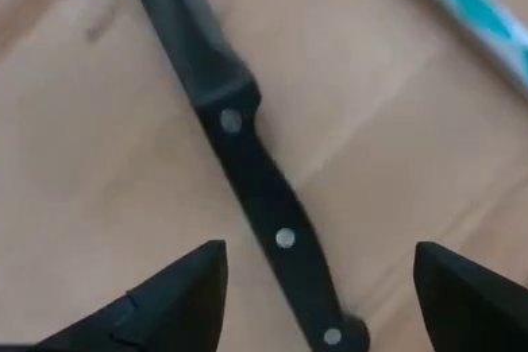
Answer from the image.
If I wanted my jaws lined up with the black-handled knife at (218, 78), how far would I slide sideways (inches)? left: 1.2
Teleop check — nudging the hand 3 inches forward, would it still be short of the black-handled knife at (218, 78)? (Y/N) N
